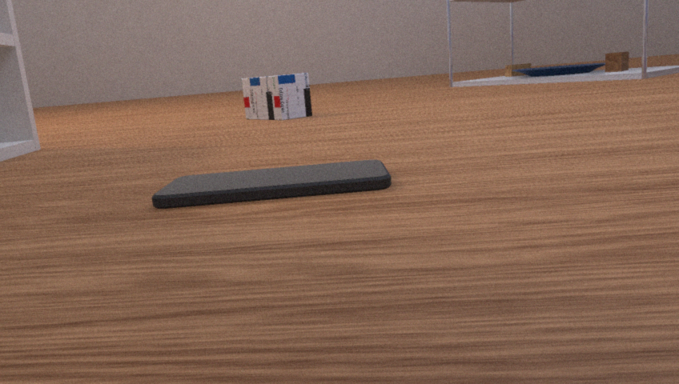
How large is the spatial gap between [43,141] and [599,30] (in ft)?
11.396

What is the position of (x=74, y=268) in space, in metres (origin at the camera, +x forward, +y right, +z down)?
(0.234, -0.111, 0.032)

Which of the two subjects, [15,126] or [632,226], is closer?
[632,226]

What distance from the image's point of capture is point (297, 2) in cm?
361.2

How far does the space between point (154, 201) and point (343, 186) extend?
113 millimetres

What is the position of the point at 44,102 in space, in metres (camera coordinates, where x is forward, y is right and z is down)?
(3.883, -2.044, -0.624)

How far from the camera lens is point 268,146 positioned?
1.952ft

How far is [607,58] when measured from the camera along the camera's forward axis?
137.8 cm

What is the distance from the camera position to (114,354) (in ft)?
0.507

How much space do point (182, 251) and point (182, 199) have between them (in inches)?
3.60

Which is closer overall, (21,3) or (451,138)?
(451,138)

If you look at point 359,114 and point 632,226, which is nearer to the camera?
point 632,226

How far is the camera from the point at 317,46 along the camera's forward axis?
144.22 inches

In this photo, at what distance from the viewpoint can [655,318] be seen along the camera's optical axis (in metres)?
0.149

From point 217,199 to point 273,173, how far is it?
0.181ft

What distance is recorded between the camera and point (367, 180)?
1.086 feet

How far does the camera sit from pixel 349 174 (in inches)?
13.63
